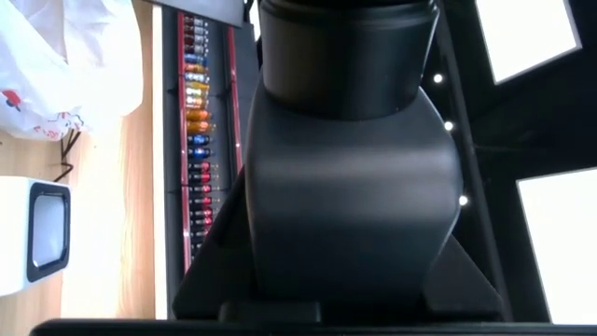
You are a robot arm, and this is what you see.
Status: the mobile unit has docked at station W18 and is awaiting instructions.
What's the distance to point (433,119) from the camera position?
Approx. 6.3 cm
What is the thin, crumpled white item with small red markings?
A plastic bag
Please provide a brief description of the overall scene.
A large, smooth black object dominates the centre of the view. To its left are a row of small, colourful items in a dark rack and a light wooden surface holding a white device and other belongings. Bright white panels and small round lights stand out against a dark area on the right.
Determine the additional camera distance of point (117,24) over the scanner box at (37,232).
Approx. 26.4 cm
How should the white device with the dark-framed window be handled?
Gently, without pressing on its window
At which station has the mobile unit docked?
Station W18
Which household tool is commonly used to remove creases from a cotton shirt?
A clothes iron
